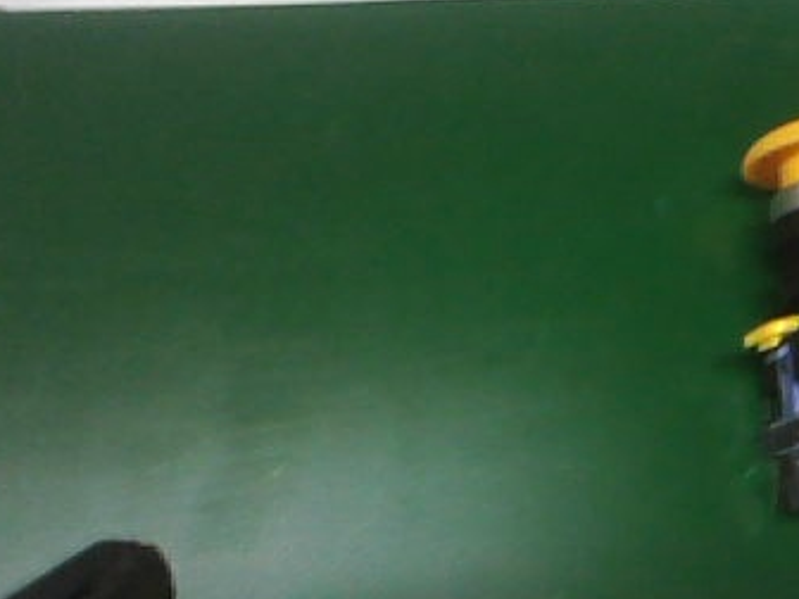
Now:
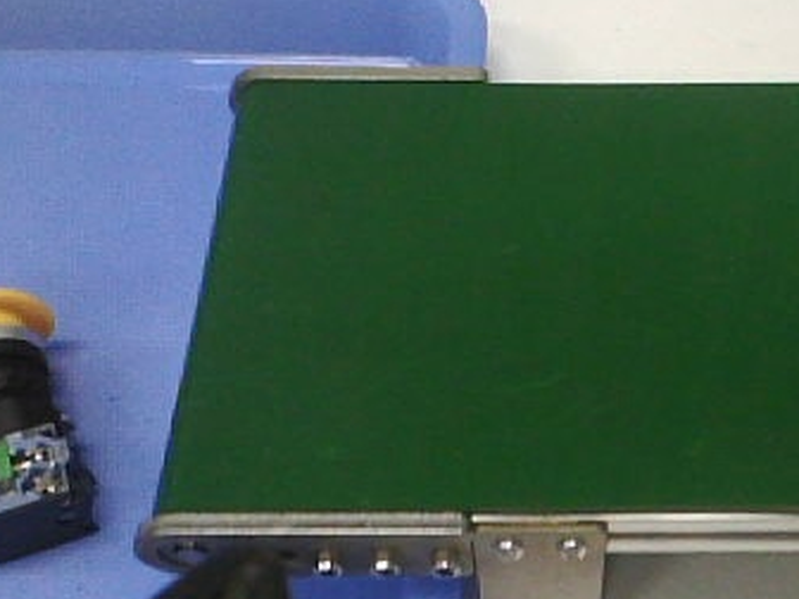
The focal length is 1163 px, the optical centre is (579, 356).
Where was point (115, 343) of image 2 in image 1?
out of view
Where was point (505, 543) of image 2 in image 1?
out of view
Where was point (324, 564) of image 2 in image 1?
out of view
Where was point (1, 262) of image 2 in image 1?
out of view
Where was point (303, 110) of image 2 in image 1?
out of view
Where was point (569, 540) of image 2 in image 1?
out of view
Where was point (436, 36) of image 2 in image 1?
out of view
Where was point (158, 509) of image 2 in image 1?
out of view
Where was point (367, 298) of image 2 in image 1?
out of view
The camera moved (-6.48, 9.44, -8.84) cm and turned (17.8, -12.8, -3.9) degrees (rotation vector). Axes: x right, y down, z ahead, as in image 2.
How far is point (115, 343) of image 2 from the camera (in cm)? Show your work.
In image 1: out of view, so can't triangulate
Depth ≈ 38.9 cm
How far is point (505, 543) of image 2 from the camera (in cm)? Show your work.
In image 1: out of view, so can't triangulate
Depth ≈ 28.8 cm
